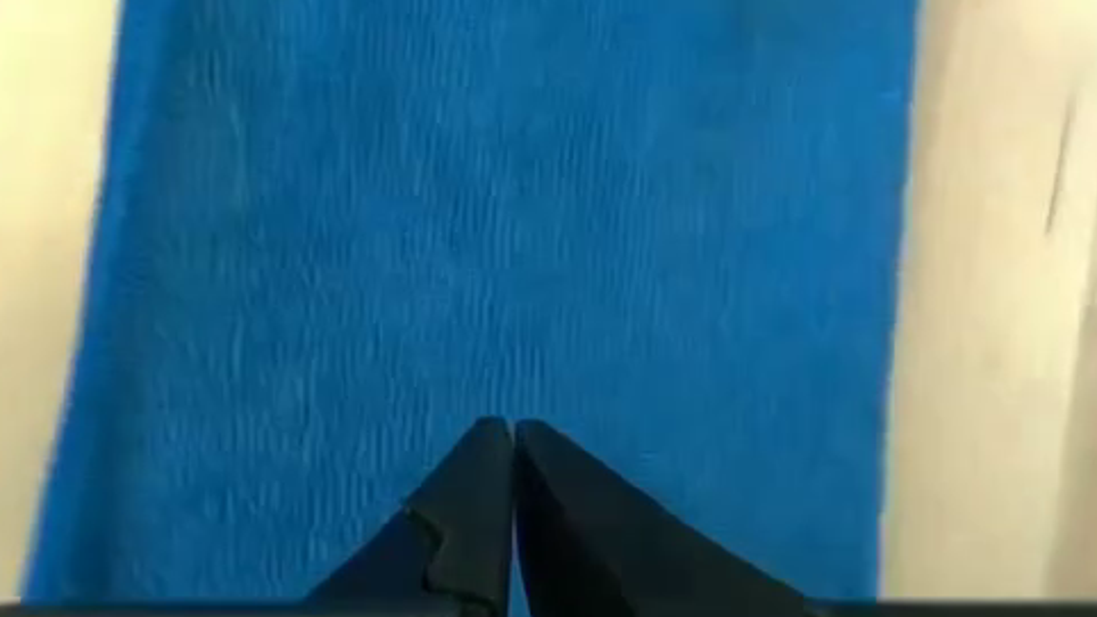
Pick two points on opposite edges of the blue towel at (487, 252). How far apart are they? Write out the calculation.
Physical size ≈ 14.6 cm
Endpoints: (94, 252), (895, 252)
Size in pixels = 895 - 94 = 801 px
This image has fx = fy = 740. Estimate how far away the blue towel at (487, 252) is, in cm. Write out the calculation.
Distance = focal length · physical size / size in pixels = 740 · 14.6 / 801 = 13.5 cm
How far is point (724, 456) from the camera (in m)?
0.133
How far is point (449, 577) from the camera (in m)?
0.061
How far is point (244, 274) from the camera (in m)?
0.122
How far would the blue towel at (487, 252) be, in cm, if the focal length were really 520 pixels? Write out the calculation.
Distance = focal length · physical size / size in pixels = 520 · 14.6 / 801 = 9.5 cm
